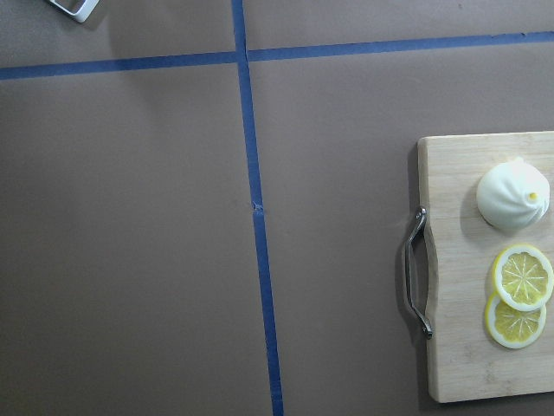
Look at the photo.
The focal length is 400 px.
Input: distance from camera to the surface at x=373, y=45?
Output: 0.364 m
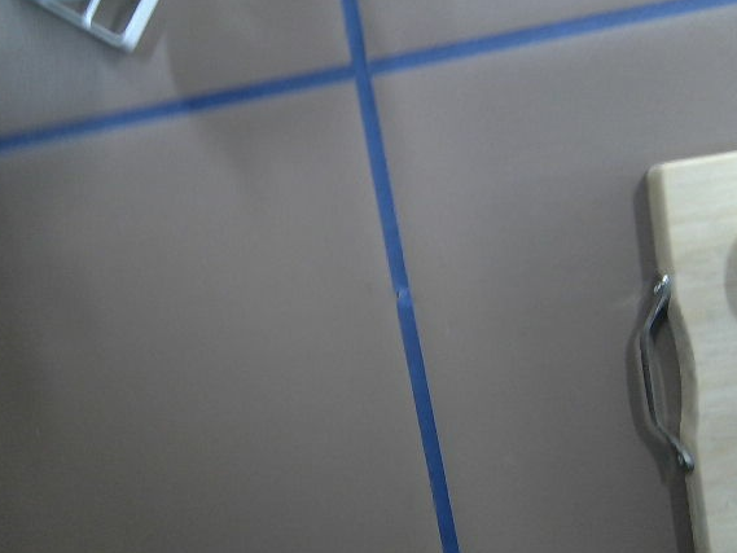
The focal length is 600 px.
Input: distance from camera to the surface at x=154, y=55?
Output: 0.359 m
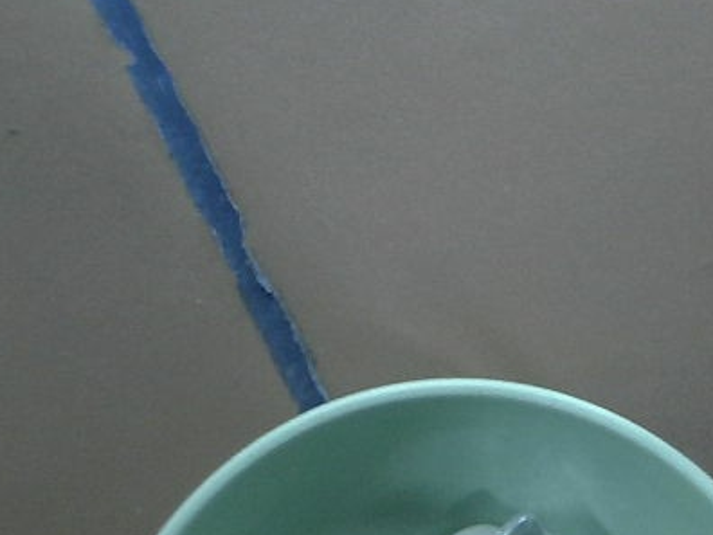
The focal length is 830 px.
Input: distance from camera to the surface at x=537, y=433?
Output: 0.165 m
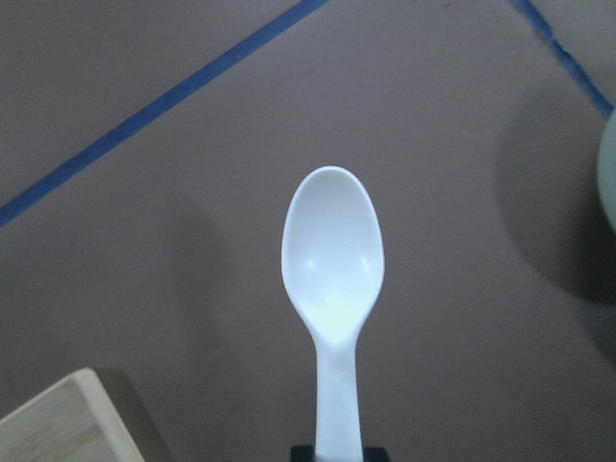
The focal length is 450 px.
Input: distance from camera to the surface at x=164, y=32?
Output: 0.276 m
